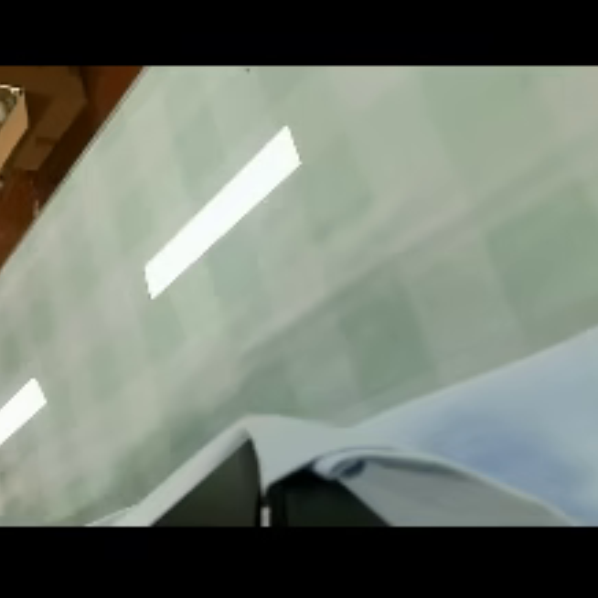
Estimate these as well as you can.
Operator: From the camera, how far is point (492, 179)?
Robot: 24.2 centimetres
Operator: What distance is point (297, 357) from the camera at?
Robot: 30.6 centimetres
Operator: camera to point (294, 215) distance pls
Robot: 31.2 centimetres
Operator: In three-dimensional space, how far apart are point (492, 179) and point (459, 344)?
Robot: 6.3 centimetres
Operator: Point (517, 113) — depth?
Robot: 23.8 centimetres
Operator: Estimate the distance from the camera to point (459, 344).
Robot: 24.7 centimetres
Operator: Find the real distance, not the image one, between point (294, 215) and point (517, 113).
Robot: 11.3 centimetres
Operator: In this photo, does point (292, 226) lie less than 40 centimetres from the point the shot was taken from? True or false?
Robot: True
